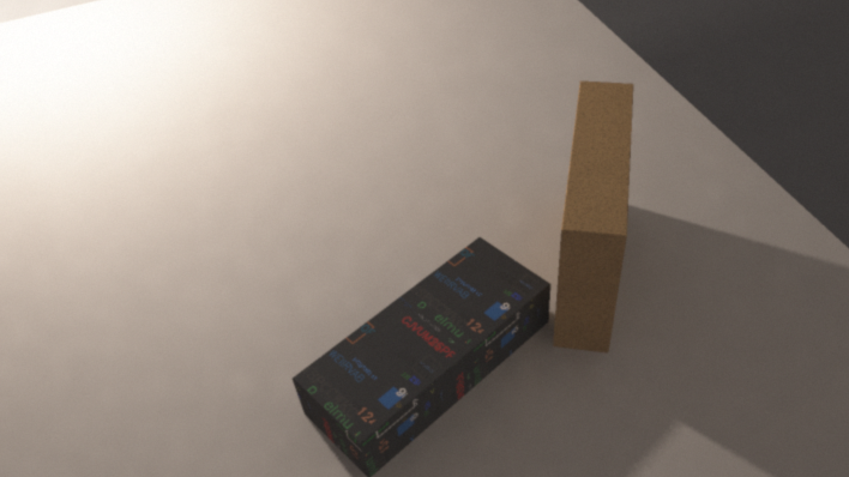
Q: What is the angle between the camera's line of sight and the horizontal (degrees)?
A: 45
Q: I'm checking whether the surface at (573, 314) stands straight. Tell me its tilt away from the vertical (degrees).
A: 0
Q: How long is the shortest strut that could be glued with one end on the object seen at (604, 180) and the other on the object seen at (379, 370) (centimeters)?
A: 0.6
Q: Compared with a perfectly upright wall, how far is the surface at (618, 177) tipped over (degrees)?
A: 90
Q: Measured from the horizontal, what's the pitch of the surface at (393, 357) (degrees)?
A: 0
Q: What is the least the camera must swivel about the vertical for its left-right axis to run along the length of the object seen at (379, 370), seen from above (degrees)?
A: 43
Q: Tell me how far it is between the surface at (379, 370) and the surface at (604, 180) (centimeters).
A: 23.7
